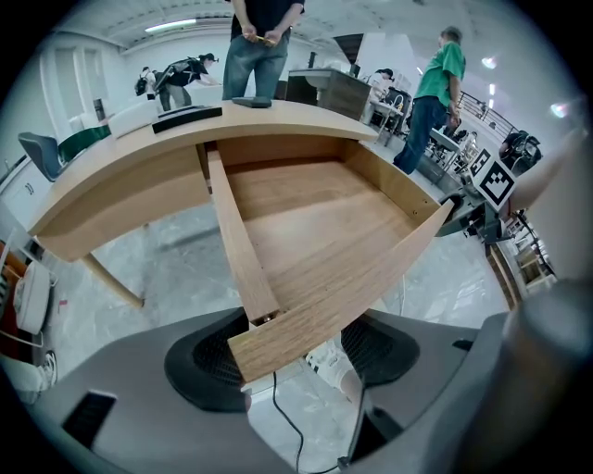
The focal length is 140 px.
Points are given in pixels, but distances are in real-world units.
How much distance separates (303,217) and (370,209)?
0.327ft

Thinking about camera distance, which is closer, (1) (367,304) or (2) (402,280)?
(1) (367,304)

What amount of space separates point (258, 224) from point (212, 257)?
0.46 metres

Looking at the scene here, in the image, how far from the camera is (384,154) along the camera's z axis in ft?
6.16

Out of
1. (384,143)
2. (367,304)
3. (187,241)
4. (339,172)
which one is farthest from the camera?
(384,143)

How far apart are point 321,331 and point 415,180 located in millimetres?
2337

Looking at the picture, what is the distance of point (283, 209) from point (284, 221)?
0.053 feet

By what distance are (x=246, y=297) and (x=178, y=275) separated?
558 millimetres

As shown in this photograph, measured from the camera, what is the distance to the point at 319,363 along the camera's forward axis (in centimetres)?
36.3

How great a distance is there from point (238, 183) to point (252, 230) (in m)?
0.07

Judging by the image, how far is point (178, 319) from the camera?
1.137ft

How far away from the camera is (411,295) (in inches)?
20.93

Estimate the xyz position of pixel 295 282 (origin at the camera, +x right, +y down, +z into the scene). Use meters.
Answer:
(0.000, 0.039, 0.120)

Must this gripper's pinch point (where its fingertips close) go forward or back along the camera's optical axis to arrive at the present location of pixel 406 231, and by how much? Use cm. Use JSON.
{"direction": "forward", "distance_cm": 5.6}

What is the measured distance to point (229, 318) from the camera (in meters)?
0.07

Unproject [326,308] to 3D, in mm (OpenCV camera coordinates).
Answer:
(16, 35, 65)

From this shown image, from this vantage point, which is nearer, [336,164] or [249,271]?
[249,271]

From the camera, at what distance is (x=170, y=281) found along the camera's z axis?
0.41 meters

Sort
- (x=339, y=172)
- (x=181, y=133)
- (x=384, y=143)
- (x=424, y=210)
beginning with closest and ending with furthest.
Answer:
1. (x=181, y=133)
2. (x=424, y=210)
3. (x=339, y=172)
4. (x=384, y=143)

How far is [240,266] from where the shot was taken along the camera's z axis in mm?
72

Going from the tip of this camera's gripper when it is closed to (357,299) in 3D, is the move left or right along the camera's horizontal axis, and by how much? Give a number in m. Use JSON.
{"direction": "right", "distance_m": 0.026}

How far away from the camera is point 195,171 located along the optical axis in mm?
178

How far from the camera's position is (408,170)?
1069mm

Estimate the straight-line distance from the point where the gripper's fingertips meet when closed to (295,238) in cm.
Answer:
6.1

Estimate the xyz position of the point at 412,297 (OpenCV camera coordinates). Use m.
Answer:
(0.563, 0.284, 0.527)

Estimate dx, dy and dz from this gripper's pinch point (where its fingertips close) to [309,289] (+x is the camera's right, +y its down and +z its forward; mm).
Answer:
(5, -9, 8)

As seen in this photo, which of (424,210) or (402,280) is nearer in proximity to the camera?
(424,210)
